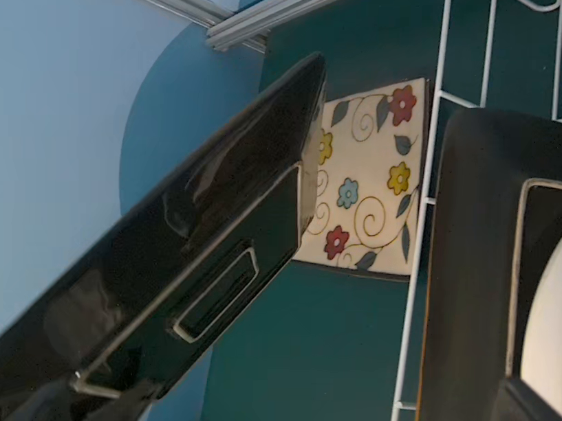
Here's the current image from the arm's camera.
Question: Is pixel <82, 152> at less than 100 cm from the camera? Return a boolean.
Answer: True

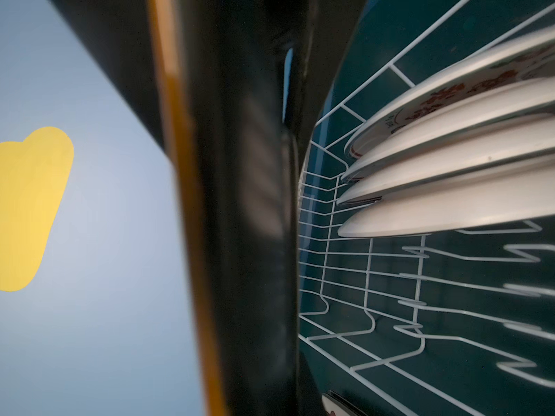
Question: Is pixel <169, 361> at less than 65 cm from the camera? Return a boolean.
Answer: True

